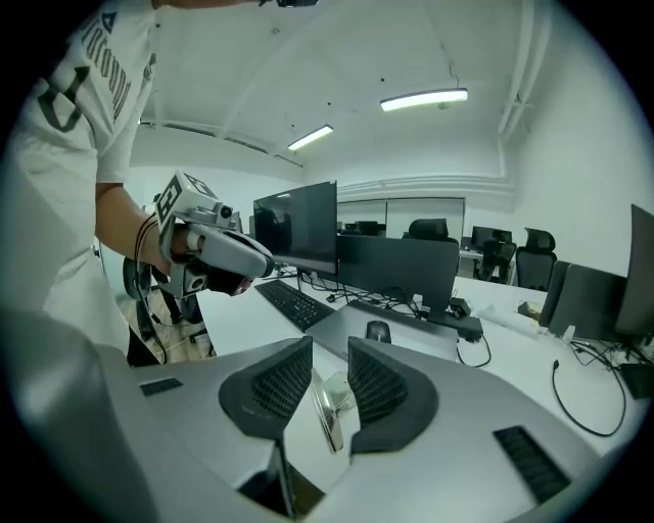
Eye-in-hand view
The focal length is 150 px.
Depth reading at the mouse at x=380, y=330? ~0.342 meters.
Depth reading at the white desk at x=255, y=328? ~0.427 meters.
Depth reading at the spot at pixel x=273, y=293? ~0.638 meters.
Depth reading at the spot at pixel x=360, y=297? ~0.622 meters.
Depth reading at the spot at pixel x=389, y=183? ~2.869 meters.
